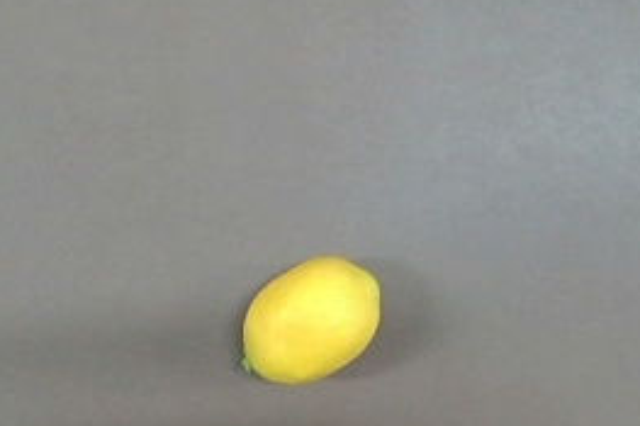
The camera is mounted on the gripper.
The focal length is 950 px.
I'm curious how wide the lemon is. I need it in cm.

Probably around 7.6 cm.

